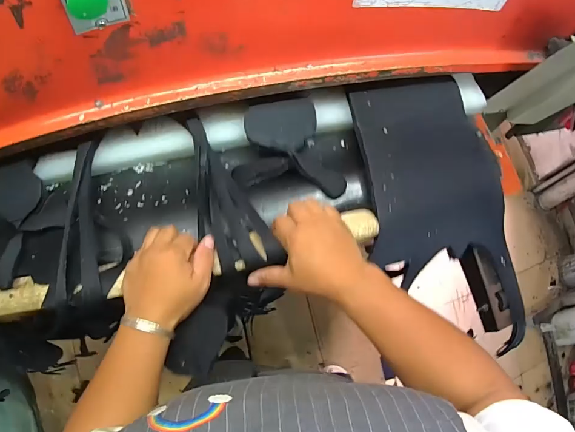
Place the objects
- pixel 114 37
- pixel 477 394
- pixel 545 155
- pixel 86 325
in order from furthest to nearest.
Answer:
pixel 545 155 → pixel 86 325 → pixel 114 37 → pixel 477 394

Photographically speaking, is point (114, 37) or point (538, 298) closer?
point (114, 37)

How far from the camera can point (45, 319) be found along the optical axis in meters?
0.402

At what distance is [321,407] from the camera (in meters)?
0.229

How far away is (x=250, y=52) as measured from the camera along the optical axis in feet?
1.354

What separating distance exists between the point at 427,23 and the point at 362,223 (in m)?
0.285

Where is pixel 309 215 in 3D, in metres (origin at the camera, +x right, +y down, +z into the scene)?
(0.025, 0.000, 0.426)

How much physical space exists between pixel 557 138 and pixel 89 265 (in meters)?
1.899

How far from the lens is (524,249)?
166.9cm

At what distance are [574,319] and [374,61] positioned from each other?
1.751 m

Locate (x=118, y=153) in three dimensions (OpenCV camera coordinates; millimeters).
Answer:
(-241, -86, 487)

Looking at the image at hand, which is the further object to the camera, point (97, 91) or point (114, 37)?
point (97, 91)

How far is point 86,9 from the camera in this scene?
0.259m

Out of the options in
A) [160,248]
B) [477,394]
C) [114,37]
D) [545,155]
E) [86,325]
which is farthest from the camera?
[545,155]

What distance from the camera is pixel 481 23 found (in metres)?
0.438

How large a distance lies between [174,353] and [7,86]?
36.5 cm

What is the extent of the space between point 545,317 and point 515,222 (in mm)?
544

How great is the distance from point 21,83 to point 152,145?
0.689 ft

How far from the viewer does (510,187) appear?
1721mm

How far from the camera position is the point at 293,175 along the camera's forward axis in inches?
20.62

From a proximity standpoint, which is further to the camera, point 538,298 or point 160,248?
point 538,298

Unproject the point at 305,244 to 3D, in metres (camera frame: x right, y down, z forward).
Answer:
(0.019, 0.030, 0.398)

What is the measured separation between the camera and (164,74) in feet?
1.350
